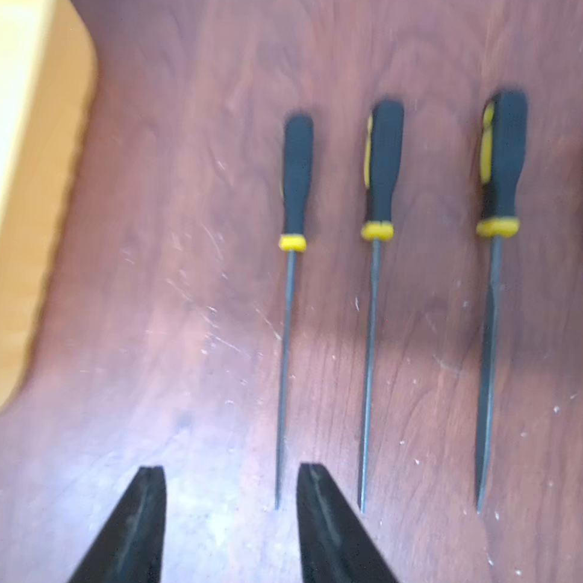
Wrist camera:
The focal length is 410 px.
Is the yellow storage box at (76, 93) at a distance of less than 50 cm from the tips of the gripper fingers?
yes

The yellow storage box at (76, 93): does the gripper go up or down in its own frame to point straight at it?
up

